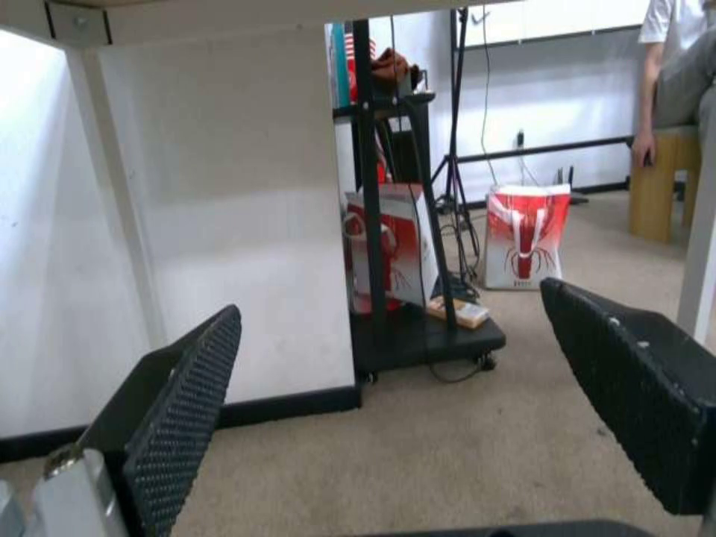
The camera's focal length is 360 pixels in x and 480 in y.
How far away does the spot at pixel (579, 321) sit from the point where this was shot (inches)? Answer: 3.8
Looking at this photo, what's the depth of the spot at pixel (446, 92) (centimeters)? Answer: 271.7
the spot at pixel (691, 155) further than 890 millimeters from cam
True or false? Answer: True
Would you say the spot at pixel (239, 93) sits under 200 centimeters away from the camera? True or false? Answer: True
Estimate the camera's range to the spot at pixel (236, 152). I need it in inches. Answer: 31.0
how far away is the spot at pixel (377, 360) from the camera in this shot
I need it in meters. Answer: 0.971
